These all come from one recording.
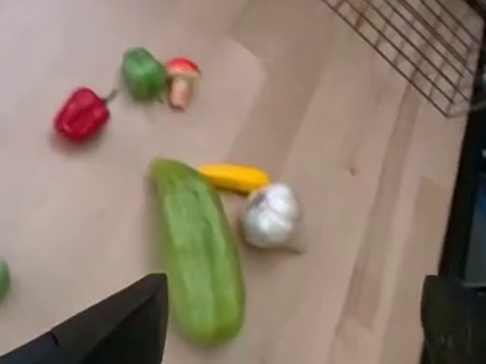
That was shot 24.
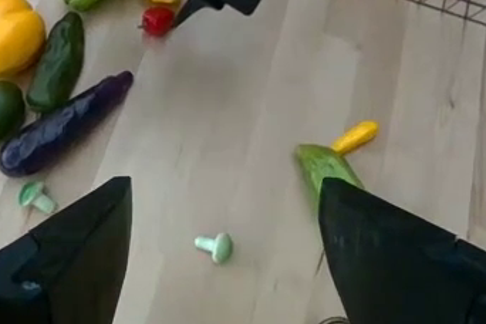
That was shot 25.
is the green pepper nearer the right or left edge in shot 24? left
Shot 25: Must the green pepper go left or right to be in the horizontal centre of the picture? right
